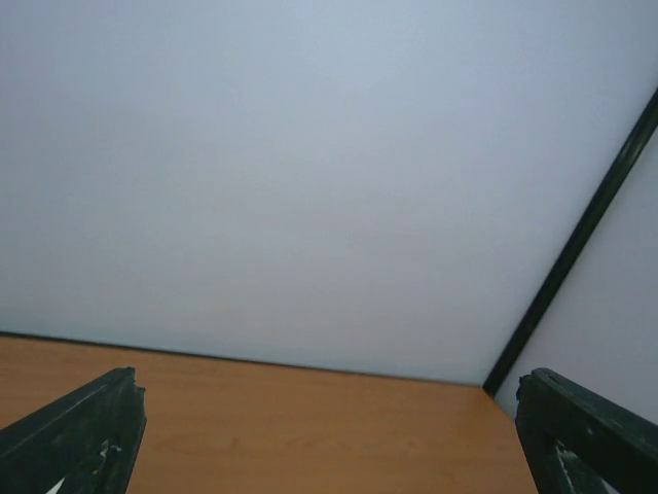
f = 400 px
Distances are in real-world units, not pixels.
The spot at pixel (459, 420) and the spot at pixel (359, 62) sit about 750 mm from each other.
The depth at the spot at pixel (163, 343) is 775 mm.
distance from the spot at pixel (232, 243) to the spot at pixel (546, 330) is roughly 803 mm
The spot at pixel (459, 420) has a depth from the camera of 870 mm.
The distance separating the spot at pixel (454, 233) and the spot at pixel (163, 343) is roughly 635 mm.
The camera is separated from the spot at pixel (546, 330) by 1004 mm.
